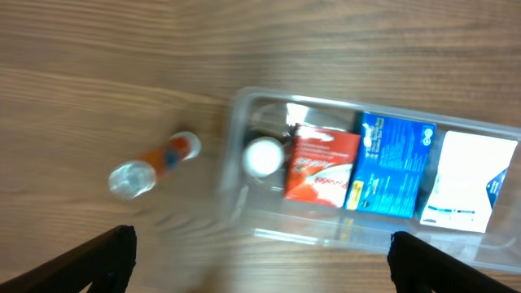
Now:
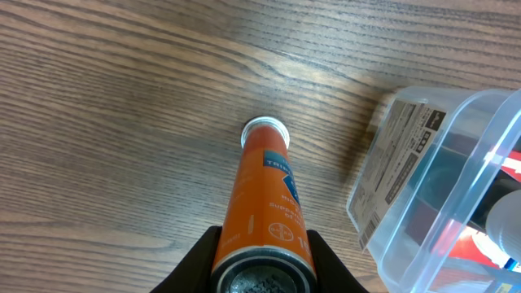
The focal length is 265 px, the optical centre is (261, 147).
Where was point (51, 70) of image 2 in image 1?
[72, 113]
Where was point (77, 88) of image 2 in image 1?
[84, 121]
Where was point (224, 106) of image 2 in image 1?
[159, 122]
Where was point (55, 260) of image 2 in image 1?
[77, 224]
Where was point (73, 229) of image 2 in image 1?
[86, 203]
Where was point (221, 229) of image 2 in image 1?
on the gripper
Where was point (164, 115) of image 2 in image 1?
[129, 130]
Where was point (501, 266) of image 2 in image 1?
[342, 205]
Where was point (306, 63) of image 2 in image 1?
[199, 93]
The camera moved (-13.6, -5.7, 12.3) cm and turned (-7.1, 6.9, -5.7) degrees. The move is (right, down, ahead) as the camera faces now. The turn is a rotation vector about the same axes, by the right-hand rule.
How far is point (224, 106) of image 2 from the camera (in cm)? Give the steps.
In image 1: (159, 122)
Lens distortion: small
Corrected for the turn = (159, 122) rotated by (7.1, -6.9, 5.7) degrees = (123, 73)
Shift in x = 123 - 224 = -101 px
Pixels from centre = 123 - 261 = -138 px
Depth = (focal length * move right - pixels from centre * move ahead) / shift = (265 * (-13.6) - (-138) * 12.3) / (-101) = (-3604 - (-1697.4)) / (-101) = -1906.6 / (-101) = 18.9 cm
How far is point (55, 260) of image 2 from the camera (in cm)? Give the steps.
In image 1: (77, 224)
Lens distortion: small
Corrected for the turn = (77, 224) rotated by (7.1, -6.9, 5.7) degrees = (25, 174)
Shift in y = 174 - 260 = -86 px
Pixels from centre = 174 - 147 = 27 px
Depth = (focal length * move down - pixels from centre * move ahead) / shift = (265 * (-5.7) - 27 * 12.3) / (-86) = (-1510.5 - 332.1) / (-86) = -1842.6 / (-86) = 21.4 cm
